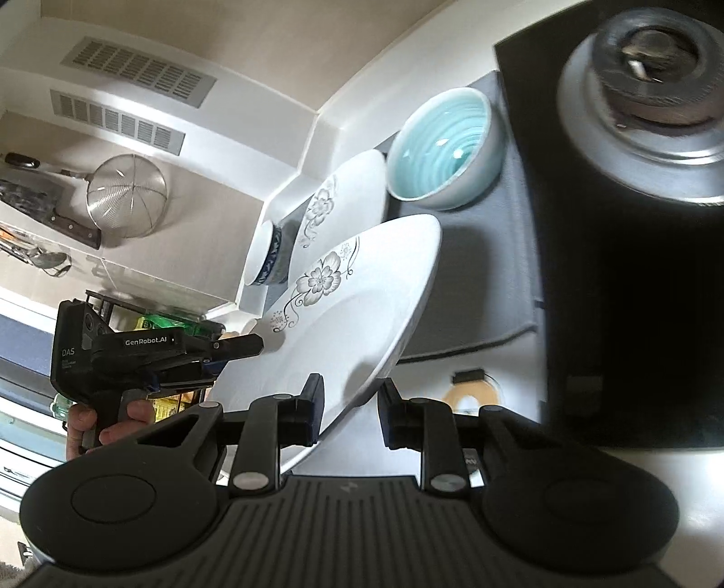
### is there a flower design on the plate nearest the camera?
yes, it has a grey flower design near its edge.

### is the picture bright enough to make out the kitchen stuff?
yes, it's well lit and the main items are easy to make out.

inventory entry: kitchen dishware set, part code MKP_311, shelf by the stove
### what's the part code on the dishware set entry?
the part code is MKP_311.

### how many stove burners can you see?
just one

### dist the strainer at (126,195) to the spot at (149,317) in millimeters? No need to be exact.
The distance of the strainer at (126,195) from the spot at (149,317) is about 464 mm.

